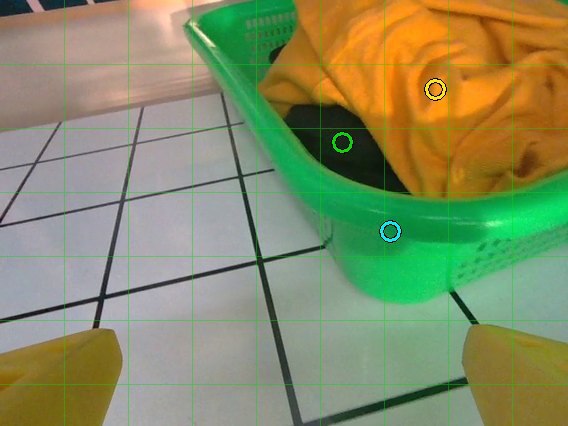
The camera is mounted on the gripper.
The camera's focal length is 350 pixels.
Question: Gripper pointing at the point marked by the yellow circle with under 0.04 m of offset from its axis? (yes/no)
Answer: No.

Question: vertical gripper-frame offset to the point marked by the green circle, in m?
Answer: Up: 0.025 m.

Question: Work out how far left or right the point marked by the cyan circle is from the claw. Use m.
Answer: Right: 0.031 m.

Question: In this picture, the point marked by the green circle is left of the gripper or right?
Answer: Right.

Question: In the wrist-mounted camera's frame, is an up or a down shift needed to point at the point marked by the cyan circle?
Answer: Up.

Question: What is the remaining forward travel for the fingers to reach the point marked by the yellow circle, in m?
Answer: 0.093 m.

